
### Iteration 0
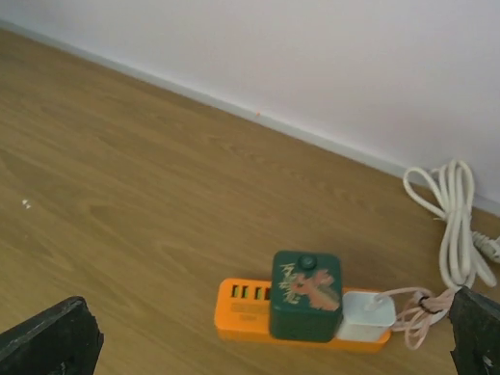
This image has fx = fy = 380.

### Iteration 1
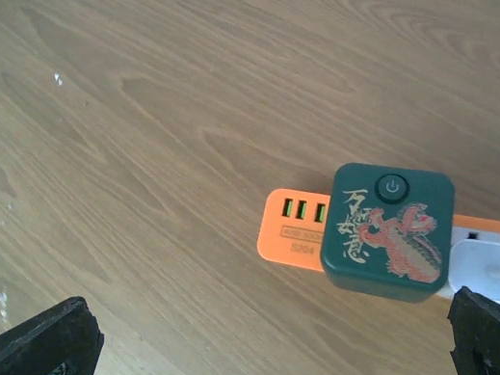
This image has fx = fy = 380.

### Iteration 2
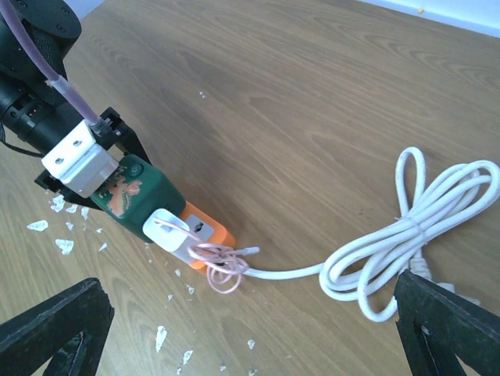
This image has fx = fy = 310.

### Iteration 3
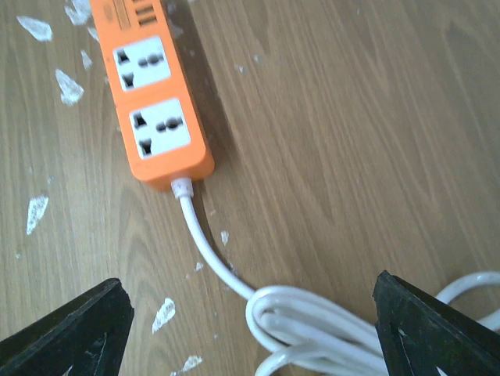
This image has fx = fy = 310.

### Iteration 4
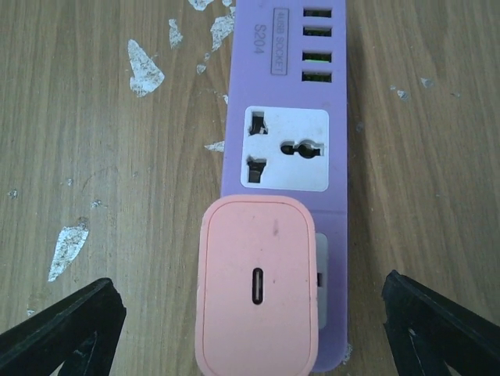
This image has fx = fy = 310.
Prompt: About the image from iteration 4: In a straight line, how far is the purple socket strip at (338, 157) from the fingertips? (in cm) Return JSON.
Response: {"answer_cm": 6.1}

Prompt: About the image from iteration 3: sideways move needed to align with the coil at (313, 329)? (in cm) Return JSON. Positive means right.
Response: {"right_cm": 3.5}

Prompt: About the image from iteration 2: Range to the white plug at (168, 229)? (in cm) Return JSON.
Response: {"answer_cm": 25.8}

